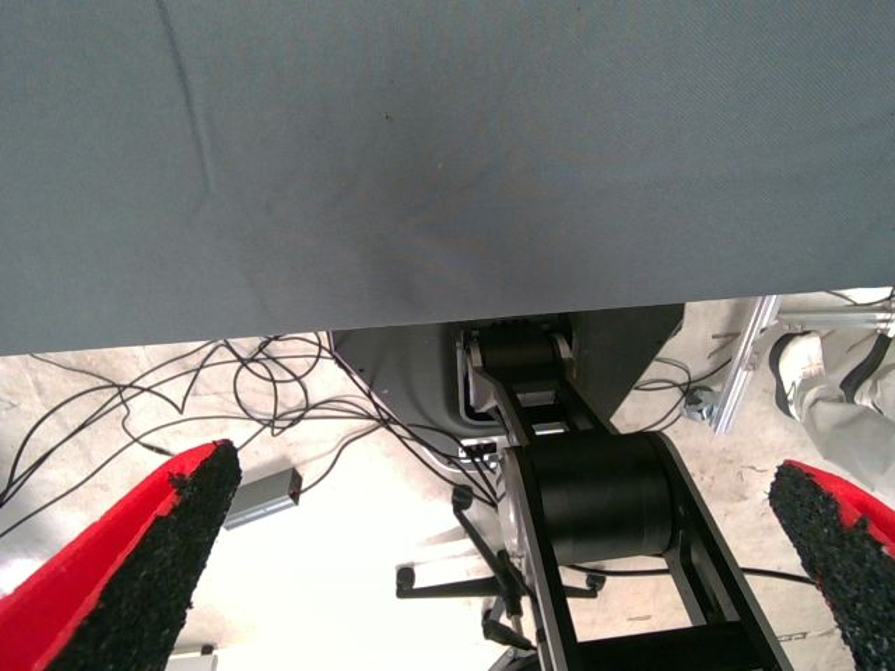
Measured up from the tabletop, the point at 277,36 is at 0.0 centimetres.
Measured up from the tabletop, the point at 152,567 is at 16.4 centimetres.
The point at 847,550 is 16.9 centimetres above the tabletop.
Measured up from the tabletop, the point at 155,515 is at 15.7 centimetres.
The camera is 21.2 centimetres above the tabletop.
